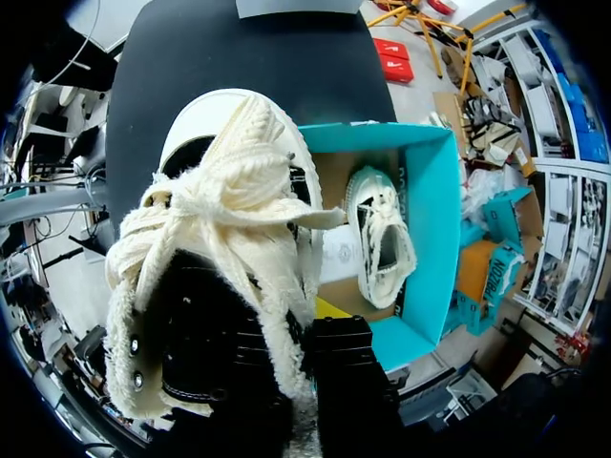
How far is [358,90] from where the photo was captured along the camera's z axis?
0.333 meters

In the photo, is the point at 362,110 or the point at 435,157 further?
the point at 362,110

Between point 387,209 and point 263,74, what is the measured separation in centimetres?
34.3

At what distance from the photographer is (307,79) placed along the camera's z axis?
318mm

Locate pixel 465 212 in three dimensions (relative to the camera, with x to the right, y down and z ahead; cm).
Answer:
(110.8, -10.1, 108.9)

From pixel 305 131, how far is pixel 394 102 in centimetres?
121.3

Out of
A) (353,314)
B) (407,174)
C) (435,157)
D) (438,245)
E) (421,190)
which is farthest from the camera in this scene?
(353,314)

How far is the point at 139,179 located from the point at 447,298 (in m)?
0.640

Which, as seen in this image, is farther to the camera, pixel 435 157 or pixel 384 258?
pixel 384 258

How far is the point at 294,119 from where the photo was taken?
1.094 ft

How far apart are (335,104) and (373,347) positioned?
49.3cm

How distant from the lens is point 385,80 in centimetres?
33.3

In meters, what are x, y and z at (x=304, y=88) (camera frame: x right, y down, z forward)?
(-0.006, -0.266, 0.322)

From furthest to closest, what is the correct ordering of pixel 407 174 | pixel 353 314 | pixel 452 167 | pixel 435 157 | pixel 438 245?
pixel 353 314 > pixel 407 174 > pixel 438 245 > pixel 435 157 > pixel 452 167

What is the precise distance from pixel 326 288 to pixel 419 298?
0.650ft

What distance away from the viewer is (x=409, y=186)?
35.7 centimetres

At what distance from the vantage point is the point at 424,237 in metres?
0.331

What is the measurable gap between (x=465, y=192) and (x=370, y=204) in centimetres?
123.8

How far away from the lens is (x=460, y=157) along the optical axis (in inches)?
41.87

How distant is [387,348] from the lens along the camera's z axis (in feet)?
1.088

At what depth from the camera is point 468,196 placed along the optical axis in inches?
41.01

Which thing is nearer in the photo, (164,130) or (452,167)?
(452,167)

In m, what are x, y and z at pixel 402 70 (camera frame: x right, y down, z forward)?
(0.639, -1.050, 0.930)
